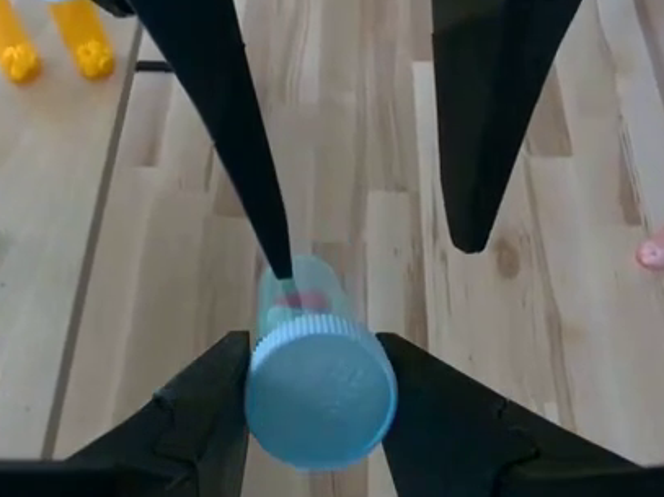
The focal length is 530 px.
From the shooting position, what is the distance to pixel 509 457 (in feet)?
0.205

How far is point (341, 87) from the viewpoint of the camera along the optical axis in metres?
0.493

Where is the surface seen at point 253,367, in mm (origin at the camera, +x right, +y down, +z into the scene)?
(-13, 20, 86)

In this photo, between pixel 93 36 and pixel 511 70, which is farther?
pixel 93 36

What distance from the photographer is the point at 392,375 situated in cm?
9.0

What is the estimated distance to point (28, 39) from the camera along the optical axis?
11.12 inches

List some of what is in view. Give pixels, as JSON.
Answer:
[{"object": "clear greenish bottle", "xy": [310, 360]}]

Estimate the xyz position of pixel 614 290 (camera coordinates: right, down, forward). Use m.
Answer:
(0.212, 0.033, 0.424)

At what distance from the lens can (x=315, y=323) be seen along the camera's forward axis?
8.9 cm

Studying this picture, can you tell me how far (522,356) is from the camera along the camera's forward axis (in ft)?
1.297

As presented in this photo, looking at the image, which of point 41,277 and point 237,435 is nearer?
point 237,435

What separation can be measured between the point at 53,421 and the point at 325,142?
12.69 inches

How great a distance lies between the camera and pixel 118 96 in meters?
0.291

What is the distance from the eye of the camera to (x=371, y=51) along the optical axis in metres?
0.515

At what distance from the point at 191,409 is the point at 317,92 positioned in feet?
1.485

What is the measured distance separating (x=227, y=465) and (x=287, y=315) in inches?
1.17

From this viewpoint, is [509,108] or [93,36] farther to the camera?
[93,36]
